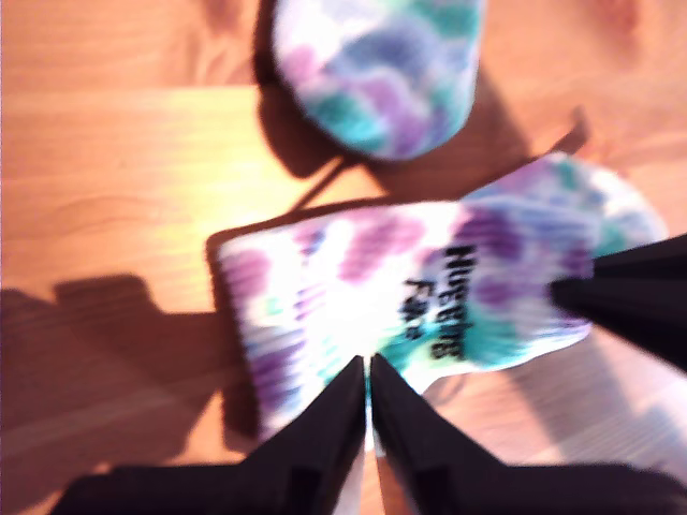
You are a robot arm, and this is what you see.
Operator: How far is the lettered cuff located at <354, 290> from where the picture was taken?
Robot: 16.7 cm or so.
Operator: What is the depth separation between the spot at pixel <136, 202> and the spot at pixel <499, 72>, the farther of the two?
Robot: It's 6.0 cm deeper.
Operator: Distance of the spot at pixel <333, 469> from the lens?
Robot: Somewhere near 8.2 cm.
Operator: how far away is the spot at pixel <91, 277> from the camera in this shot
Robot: Roughly 14.7 cm from the viewpoint.
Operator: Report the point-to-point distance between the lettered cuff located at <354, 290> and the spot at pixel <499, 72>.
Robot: About 11.9 cm apart.
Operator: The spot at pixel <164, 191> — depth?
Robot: Somewhere near 15.3 cm.
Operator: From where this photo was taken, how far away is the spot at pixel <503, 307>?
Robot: Approximately 17.7 cm.
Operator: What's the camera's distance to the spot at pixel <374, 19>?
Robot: The depth is 16.6 cm.
